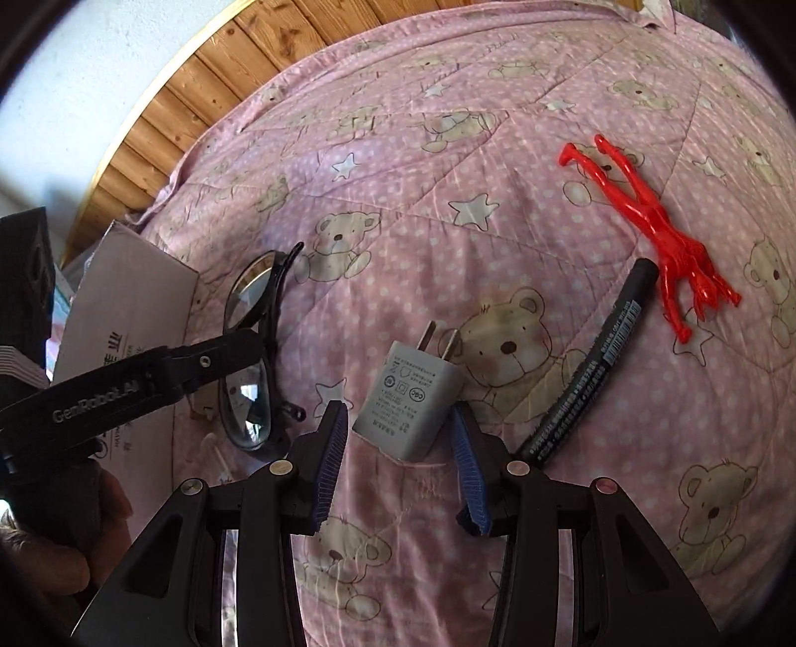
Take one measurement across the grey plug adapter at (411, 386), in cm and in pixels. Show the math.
Real size ≈ 3.1 cm
Endpoints: (381, 372), (450, 406)
Apparent size = √((450 - 381)² + (406 - 372)²) = 77 px
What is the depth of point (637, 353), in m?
0.097
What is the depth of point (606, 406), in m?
0.097
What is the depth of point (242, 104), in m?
0.382
